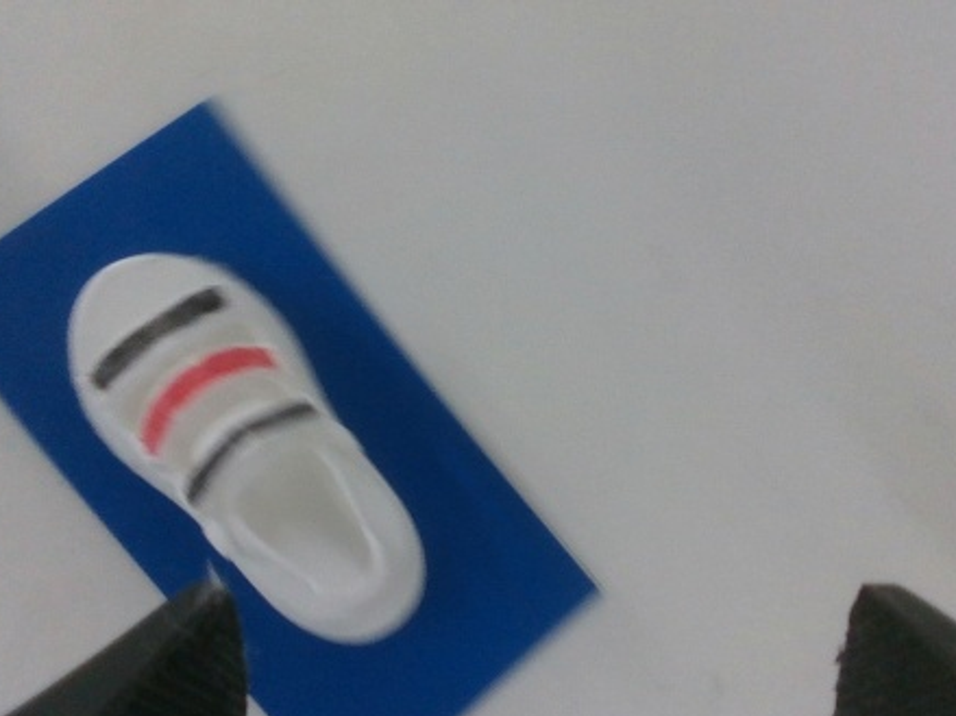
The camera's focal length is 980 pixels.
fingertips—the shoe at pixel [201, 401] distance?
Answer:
Roughly 6.5 inches.
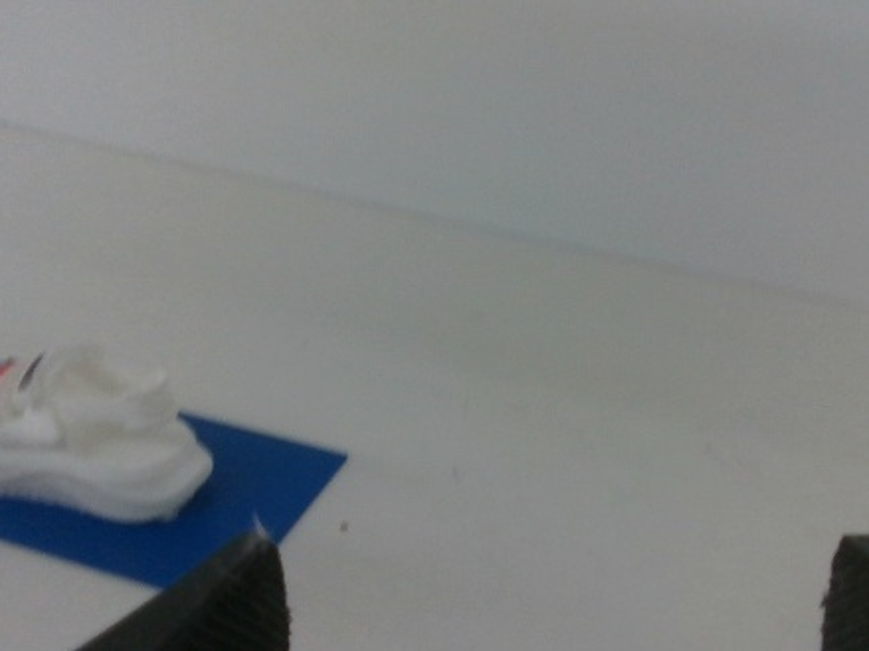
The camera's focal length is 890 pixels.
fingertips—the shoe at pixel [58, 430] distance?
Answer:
Roughly 11.3 inches.
